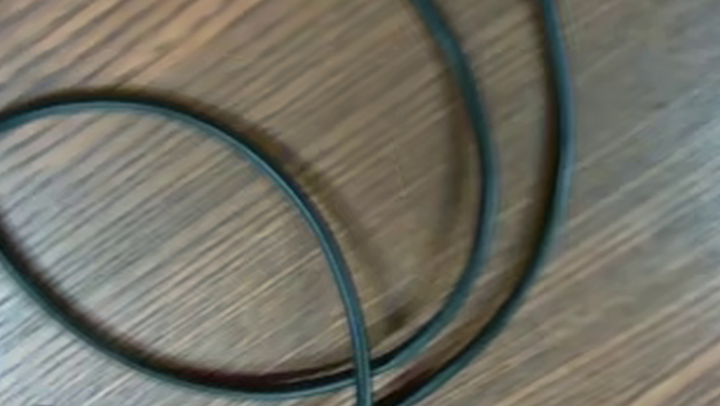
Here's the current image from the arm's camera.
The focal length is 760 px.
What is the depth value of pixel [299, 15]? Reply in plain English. Pixel [299, 15] sits 148 millimetres from the camera.
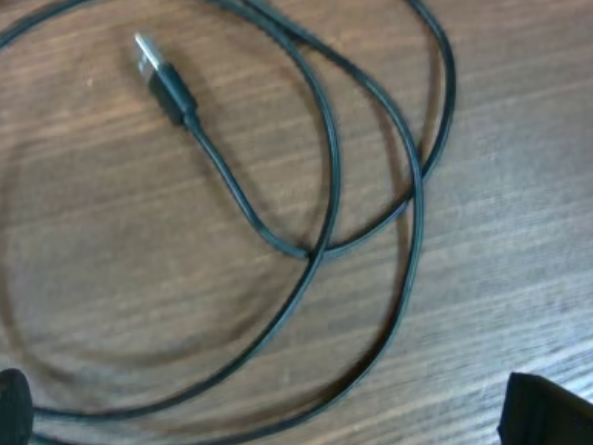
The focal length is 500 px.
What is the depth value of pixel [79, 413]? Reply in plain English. Pixel [79, 413] sits 161 millimetres from the camera.
